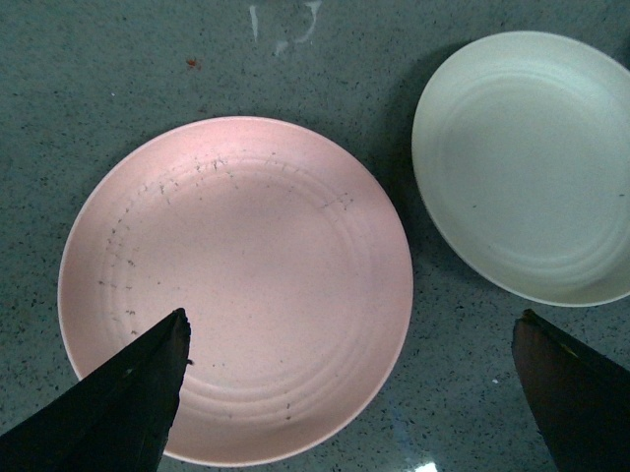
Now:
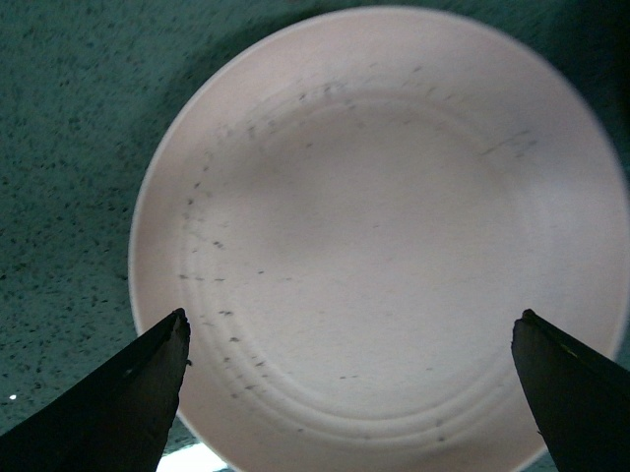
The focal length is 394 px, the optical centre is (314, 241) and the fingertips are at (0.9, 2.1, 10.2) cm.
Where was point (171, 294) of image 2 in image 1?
[90, 294]
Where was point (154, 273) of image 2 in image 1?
[78, 278]
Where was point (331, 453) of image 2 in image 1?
[200, 426]
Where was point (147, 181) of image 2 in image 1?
[82, 212]
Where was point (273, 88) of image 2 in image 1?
[177, 161]
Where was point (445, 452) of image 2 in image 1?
[289, 427]
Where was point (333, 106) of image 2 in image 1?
[218, 175]
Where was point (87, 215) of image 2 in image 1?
[41, 241]
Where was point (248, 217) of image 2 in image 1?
[154, 244]
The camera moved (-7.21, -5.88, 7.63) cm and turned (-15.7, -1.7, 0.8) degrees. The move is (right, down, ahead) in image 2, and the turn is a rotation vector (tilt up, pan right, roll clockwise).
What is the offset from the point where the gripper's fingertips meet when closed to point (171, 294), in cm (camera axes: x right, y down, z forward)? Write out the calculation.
In image 1: (90, 294)
Lens distortion: small
Without the rotation = (90, 294) rotated by (15.7, 1.7, -0.8) degrees = (105, 188)
Disparity in y = 188 - 294 = -106 px
Pixels from centre = 188 - 241 = -53 px
Depth = (focal length * move down - pixels from centre * move ahead) / disparity = (394 * (-5.88) - (-53) * 7.63) / (-106) = (-2316.72 - (-404.39)) / (-106) = -1912.33 / (-106) = 18.0 cm
Right of the camera = (x - centre x) * depth / focal length = (171 - 314) * 18.0 / 394 = -6.5 cm
Down from the camera = (y - centre y) * depth / focal length = (294 - 241) * 18.0 / 394 = 2.4 cm
From the fingertips = (right, down, depth) - fingertips = (-6.5, 2.4, 18.0) - (0.9, 2.1, 10.2) = (-7.4, 0.3, 7.8) cm
Would closing now pinch that exact spot? no
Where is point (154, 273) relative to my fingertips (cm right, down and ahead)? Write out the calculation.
In image 1: (78, 278)
Lens distortion: small
Without the rotation = (78, 278) rotated by (15.7, 1.7, -0.8) degrees = (91, 173)
Disparity in y = 173 - 273 = -100 px
Pixels from centre = 173 - 241 = -68 px
Depth = (focal length * move down - pixels from centre * move ahead) / disparity = (394 * (-5.88) - (-68) * 7.63) / (-100) = (-2316.72 - (-518.84)) / (-100) = -1797.88 / (-100) = 18.0 cm
Right of the camera = (x - centre x) * depth / focal length = (154 - 314) * 18.0 / 394 = -7.3 cm
Down from the camera = (y - centre y) * depth / focal length = (273 - 241) * 18.0 / 394 = 1.5 cm
From the fingertips = (right, down, depth) - fingertips = (-7.3, 1.5, 18.0) - (0.9, 2.1, 10.2) = (-8.2, -0.6, 7.8) cm
Would closing now pinch that exact spot? no
